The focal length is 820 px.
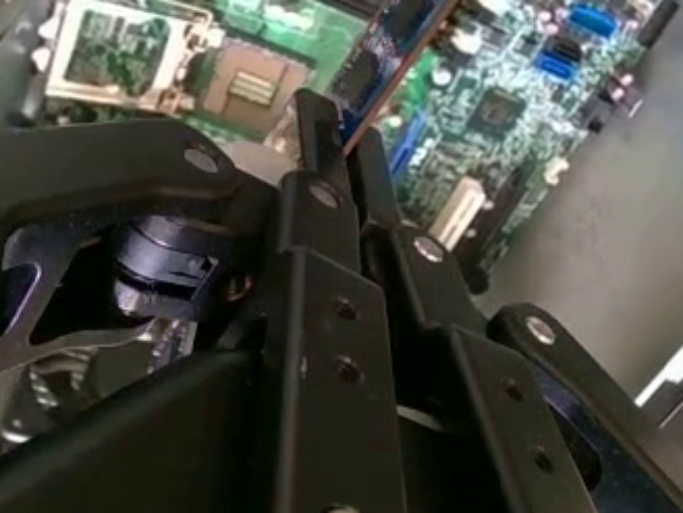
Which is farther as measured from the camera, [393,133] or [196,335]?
[393,133]

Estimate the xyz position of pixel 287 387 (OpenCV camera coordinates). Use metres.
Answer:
(-0.005, 0.012, 0.079)

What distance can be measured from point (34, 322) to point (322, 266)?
3.5 centimetres

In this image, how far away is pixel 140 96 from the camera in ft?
1.167

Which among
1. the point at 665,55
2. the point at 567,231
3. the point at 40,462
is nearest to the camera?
the point at 40,462

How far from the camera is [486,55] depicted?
36.6cm

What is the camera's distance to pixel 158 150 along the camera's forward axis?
0.354ft

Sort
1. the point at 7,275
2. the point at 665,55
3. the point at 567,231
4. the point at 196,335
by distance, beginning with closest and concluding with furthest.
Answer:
the point at 7,275 → the point at 196,335 → the point at 665,55 → the point at 567,231

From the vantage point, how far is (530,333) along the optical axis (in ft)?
0.384

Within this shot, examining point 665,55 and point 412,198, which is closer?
point 665,55

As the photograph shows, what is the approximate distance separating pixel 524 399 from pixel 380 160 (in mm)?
63

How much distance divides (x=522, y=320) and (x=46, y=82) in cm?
27.0

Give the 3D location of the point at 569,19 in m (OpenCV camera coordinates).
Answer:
(0.100, -0.104, 0.355)

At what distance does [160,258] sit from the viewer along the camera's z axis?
0.108 m

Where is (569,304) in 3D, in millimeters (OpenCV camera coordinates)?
(103, 21, 380)

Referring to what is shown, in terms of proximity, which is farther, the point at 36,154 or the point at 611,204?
the point at 611,204

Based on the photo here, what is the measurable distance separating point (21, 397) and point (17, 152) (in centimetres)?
23.3

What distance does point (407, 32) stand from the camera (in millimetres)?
148

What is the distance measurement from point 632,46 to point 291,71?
0.153m

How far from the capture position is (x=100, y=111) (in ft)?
1.206

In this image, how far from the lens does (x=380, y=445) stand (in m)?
0.078

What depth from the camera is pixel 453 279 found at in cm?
12.1

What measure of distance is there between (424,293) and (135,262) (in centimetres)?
3.9
